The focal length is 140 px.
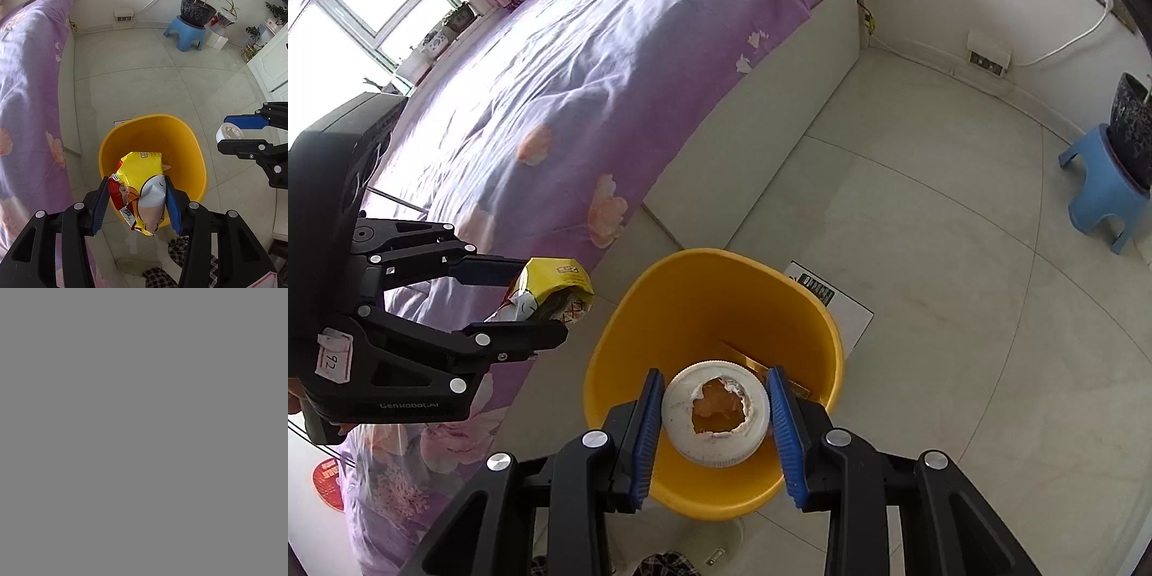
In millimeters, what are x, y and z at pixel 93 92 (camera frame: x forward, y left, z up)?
(664, 273, 284)

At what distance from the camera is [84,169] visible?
1.906 feet

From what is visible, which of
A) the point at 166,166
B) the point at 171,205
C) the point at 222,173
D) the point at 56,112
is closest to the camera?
the point at 171,205

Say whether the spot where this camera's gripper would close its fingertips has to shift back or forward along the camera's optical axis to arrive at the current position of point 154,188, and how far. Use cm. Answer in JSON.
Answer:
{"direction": "back", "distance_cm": 3.4}

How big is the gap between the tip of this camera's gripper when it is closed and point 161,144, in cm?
29.5

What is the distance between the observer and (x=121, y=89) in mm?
691

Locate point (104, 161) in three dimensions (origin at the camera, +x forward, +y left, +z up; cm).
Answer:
(25.0, 7.6, -3.3)

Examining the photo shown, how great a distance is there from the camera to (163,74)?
75.6 cm

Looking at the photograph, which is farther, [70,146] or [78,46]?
[78,46]

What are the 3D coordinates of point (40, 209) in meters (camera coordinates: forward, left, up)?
(0.141, 0.151, -0.098)

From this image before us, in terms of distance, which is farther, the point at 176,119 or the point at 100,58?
the point at 100,58

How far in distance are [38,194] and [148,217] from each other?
171mm

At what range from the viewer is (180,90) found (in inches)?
29.52

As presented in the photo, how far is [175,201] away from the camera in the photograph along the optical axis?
3.21 inches

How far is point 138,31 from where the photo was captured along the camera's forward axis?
0.83 meters

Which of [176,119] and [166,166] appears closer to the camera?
[176,119]

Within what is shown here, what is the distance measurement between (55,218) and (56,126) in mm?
225

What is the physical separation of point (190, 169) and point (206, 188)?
3.06 inches

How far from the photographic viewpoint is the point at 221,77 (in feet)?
2.80

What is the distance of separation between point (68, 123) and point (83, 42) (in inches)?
29.09

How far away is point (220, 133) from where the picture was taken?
132 mm

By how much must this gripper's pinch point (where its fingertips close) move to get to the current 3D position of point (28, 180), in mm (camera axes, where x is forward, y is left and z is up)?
(10, 161, -18)

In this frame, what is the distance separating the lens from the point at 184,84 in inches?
30.08

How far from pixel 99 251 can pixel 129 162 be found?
1.755 ft

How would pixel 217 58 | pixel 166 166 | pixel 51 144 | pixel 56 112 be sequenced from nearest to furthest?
1. pixel 51 144
2. pixel 56 112
3. pixel 166 166
4. pixel 217 58

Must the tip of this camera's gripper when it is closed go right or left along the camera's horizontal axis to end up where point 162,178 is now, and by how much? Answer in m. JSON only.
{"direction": "right", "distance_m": 0.021}

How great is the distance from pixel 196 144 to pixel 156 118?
0.10 m
